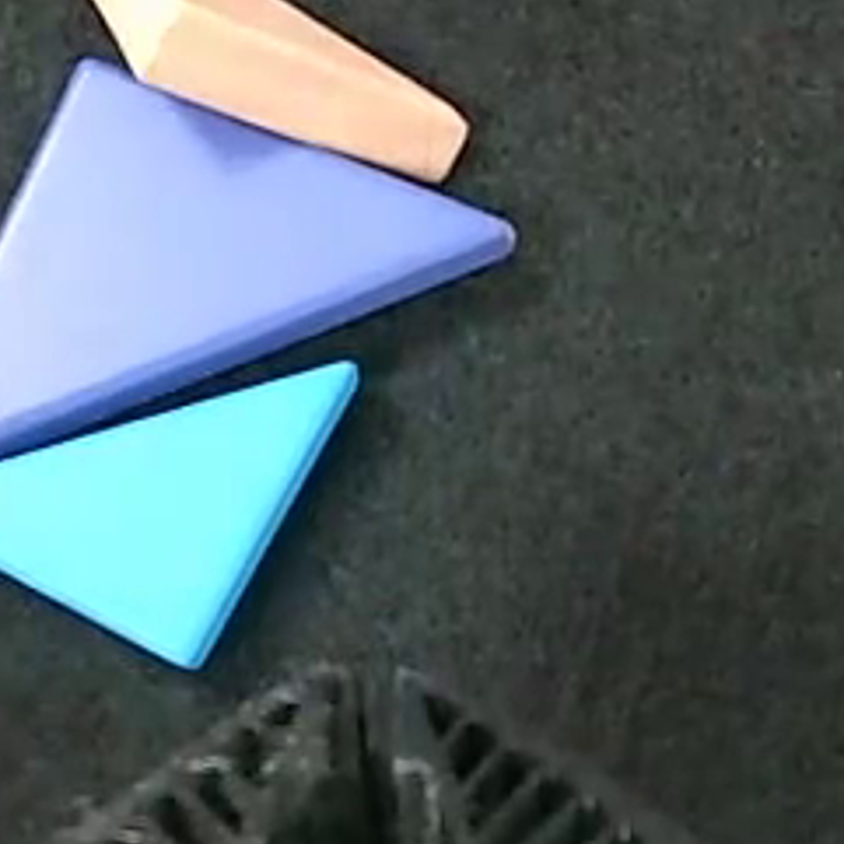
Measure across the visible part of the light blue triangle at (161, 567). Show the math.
Physical size ≈ 2.6 cm
Edges: (119, 424), (190, 666)
Apparent size = √((190 - 119)² + (666 - 424)²) = 252 px
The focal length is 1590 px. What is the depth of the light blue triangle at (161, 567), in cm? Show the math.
Distance from the camera = focal length × physical size / apparent size = 1590 × 2.6 / 252 = 16.4 cm
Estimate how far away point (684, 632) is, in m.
0.166
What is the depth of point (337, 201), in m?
0.165
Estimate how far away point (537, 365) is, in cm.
17.1
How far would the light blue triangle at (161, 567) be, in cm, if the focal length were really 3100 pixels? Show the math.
Distance from the camera = focal length × physical size / apparent size = 3100 × 2.6 / 252 = 32.0 cm
